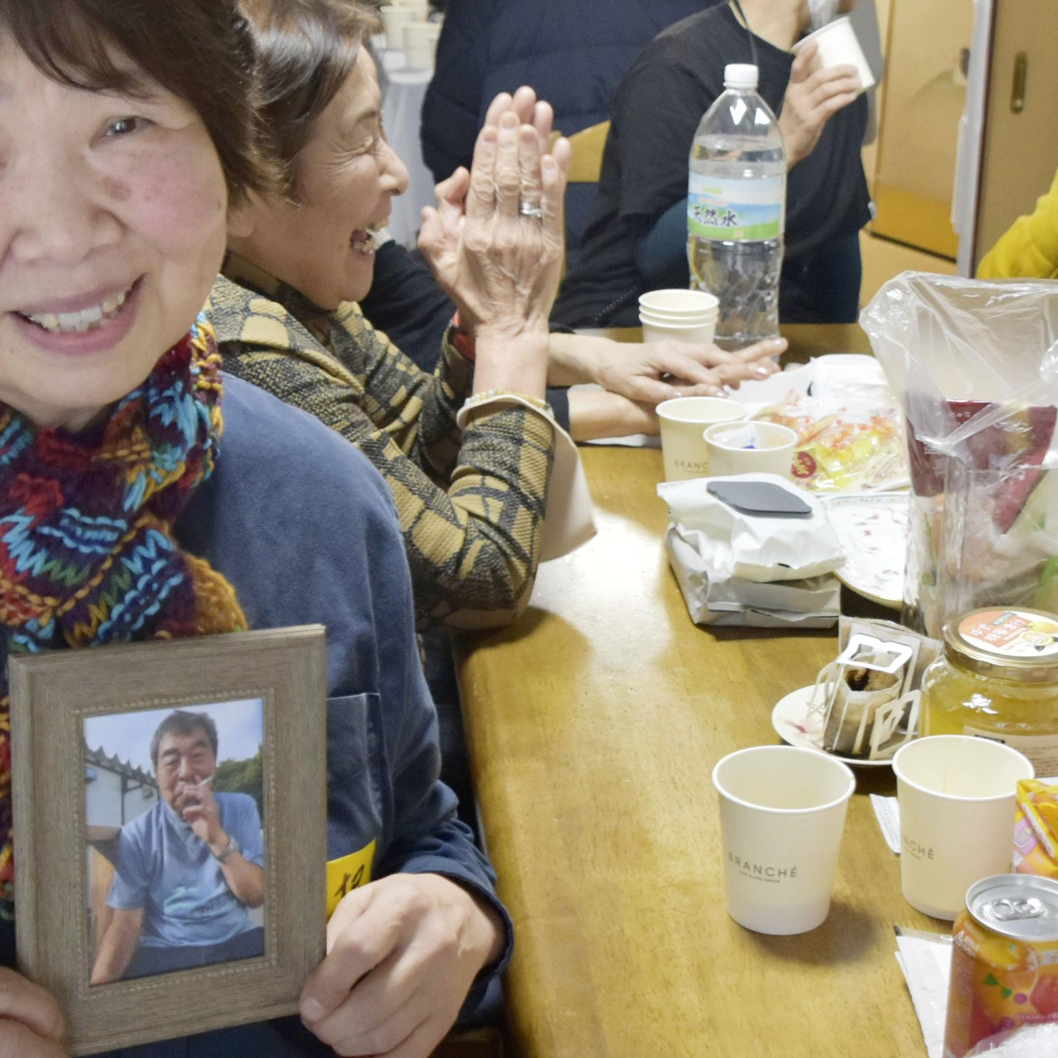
* **physical length of the plastic water bottle seen at <737, 209> (metres):** 0.29
* **the plastic water bottle seen at <737, 209> width estimate (metres):** 0.10
* **the person wearing face mask seen at <817, 105>-the white ceramic plate seen at <890, 545> closer to camera:** white ceramic plate
* **farther from camera (the clear plastic bag seen at <978, 411> vs the plastic water bottle seen at <737, 209>):** plastic water bottle
